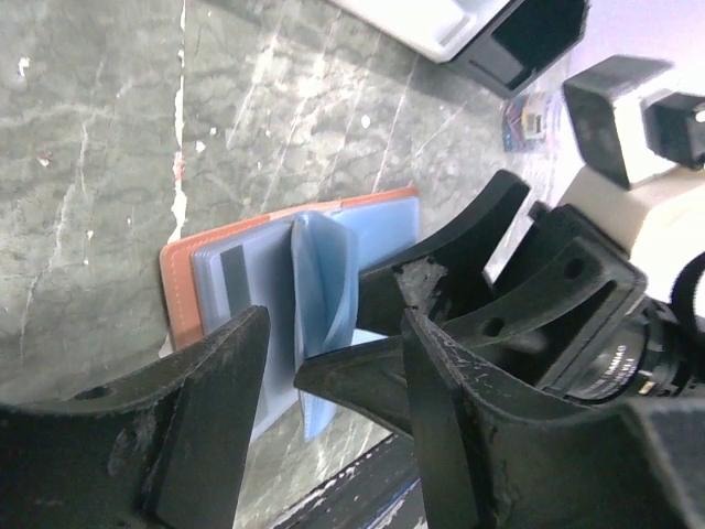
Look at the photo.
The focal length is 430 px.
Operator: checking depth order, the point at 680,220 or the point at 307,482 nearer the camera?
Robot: The point at 680,220
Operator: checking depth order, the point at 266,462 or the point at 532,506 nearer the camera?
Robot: The point at 532,506
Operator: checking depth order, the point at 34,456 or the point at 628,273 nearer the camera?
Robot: The point at 34,456
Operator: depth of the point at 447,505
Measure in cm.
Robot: 9 centimetres
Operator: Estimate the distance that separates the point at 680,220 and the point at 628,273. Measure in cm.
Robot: 4 centimetres
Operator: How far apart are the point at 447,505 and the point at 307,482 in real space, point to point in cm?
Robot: 20 centimetres
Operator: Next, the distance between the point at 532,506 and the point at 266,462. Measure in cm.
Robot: 20 centimetres
